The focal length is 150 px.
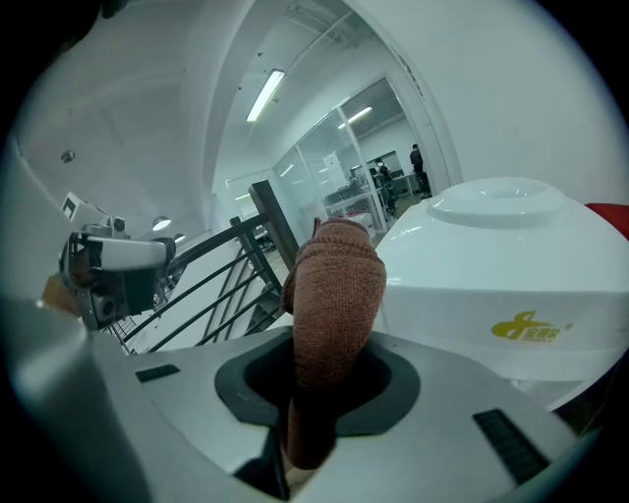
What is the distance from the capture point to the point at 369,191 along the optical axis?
8.394ft

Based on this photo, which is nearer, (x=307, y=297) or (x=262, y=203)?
(x=307, y=297)

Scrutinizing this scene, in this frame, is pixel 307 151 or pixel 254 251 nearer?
pixel 254 251

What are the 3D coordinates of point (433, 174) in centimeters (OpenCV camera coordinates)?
(160.7, -108.1, 160.0)

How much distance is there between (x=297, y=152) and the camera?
3053 mm

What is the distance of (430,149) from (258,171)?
12.527ft

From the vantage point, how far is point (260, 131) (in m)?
2.774

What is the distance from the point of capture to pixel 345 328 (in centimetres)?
6.6

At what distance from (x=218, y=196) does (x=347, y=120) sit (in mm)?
3141

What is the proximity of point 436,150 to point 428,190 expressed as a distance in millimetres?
2188

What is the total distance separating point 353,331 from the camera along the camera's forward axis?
0.067m

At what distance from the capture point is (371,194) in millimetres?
2521

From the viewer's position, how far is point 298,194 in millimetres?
3791

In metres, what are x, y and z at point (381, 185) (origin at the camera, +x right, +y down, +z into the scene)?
(1.493, -1.568, 3.126)

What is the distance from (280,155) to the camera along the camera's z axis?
3.358m

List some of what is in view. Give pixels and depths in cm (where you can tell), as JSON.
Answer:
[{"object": "white water dispenser", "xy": [511, 276]}, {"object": "cloth", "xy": [334, 284], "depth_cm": 7.0}]

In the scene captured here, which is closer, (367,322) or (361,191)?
(367,322)

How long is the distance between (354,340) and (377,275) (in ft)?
0.117
